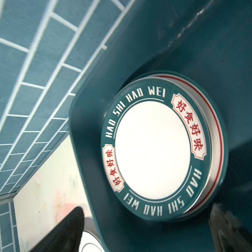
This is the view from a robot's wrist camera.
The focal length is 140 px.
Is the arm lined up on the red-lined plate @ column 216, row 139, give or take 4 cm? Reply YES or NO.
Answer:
NO
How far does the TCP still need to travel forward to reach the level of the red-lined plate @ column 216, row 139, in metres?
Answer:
0.075 m
